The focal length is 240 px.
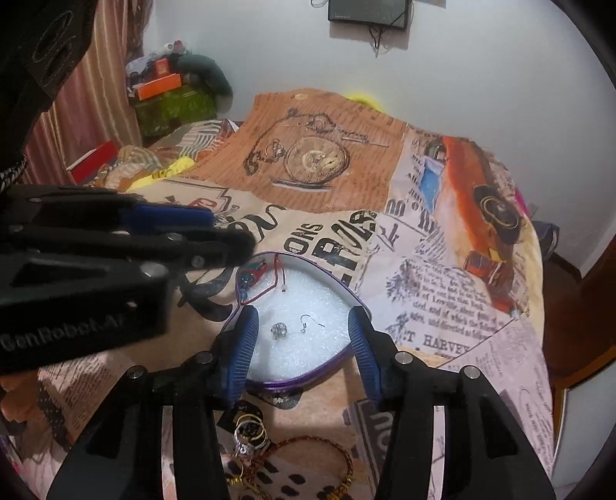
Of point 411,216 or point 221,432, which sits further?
point 411,216

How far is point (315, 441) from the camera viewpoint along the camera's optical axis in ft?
0.382

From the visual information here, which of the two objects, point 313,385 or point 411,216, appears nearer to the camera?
point 313,385

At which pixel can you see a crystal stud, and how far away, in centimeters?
(278, 330), 15.1 centimeters

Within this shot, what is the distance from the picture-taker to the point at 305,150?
1.492 ft

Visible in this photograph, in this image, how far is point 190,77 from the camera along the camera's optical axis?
1.054m

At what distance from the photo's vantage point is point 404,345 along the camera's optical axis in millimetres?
163

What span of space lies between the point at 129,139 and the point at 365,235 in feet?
5.977

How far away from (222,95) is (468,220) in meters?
1.666

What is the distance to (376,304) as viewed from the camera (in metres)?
0.185

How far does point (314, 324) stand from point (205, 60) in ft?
5.398

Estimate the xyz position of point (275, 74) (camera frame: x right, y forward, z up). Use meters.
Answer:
(-0.147, 1.133, 1.084)

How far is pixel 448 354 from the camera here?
153mm

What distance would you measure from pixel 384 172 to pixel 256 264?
32.6 cm

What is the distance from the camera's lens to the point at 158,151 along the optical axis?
0.818m

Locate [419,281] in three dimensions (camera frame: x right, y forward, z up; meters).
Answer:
(0.109, 0.198, -0.025)

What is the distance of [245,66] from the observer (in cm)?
114.0

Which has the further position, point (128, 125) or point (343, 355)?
point (128, 125)

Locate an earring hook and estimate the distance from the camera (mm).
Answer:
(303, 330), 153 mm

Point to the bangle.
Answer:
(343, 458)
